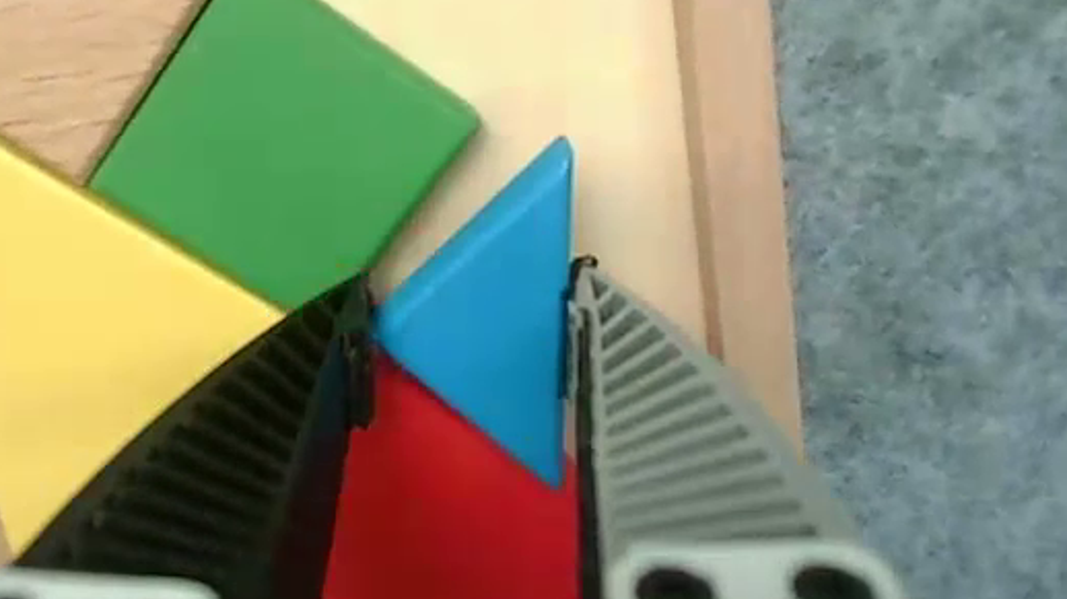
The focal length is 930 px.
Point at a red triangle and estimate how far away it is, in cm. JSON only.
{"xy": [435, 519], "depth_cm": 13.1}
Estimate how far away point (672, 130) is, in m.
0.12
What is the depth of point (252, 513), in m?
0.09
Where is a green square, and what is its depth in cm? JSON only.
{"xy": [281, 138], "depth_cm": 11.5}
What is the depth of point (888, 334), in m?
0.14
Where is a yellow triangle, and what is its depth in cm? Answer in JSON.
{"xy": [23, 313], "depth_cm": 12.0}
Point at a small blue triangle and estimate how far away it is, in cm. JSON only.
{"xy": [497, 231], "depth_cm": 11.3}
